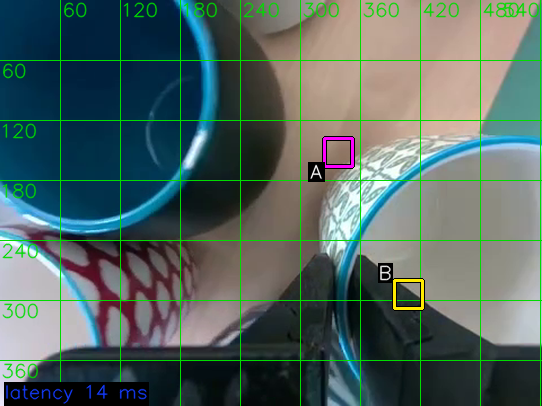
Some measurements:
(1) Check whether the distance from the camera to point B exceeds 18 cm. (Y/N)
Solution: N.
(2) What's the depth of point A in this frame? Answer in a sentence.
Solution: Measured from the camera, point A is 19.6 cm away.
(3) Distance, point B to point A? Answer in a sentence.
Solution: The distance of point B from point A is about 13.0 cm.
